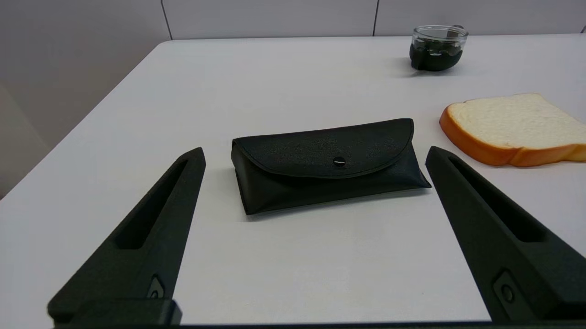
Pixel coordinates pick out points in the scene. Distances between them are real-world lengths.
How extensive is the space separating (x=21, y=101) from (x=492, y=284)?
0.95 meters

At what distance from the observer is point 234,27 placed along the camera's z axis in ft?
1.88

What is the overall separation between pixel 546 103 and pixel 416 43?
0.607ft

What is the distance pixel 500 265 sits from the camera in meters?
0.08

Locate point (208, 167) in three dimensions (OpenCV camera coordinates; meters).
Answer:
(-0.090, -0.002, 0.297)

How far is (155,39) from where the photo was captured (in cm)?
58.8

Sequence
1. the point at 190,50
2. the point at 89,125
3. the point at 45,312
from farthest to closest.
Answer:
1. the point at 190,50
2. the point at 89,125
3. the point at 45,312

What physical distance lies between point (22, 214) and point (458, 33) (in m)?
0.57

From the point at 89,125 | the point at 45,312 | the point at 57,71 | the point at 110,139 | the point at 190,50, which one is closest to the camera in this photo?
the point at 45,312

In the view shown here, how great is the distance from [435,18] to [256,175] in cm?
52.5

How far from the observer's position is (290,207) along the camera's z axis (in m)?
0.25

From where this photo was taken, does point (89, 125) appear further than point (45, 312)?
Yes

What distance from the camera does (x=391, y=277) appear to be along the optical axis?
20.6cm

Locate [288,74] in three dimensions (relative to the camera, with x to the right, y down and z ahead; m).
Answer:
(-0.013, -0.146, 0.455)

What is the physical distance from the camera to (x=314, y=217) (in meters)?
0.25

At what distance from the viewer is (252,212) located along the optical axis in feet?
0.80

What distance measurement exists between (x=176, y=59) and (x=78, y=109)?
0.37 metres

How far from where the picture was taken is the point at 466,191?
0.312 feet

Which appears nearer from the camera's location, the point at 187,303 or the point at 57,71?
the point at 187,303

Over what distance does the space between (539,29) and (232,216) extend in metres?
0.69

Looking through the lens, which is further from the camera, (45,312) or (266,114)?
(266,114)

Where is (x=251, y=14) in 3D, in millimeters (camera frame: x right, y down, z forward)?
(-88, -293, 558)

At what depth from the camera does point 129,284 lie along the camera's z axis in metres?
0.06
